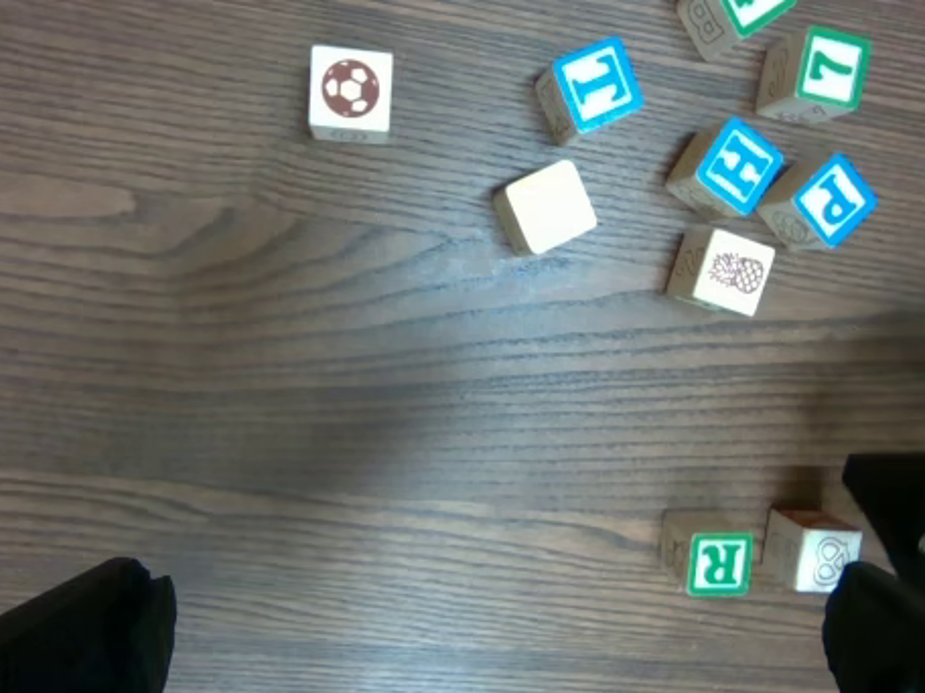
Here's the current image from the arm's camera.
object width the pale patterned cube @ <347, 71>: 0.030 meters
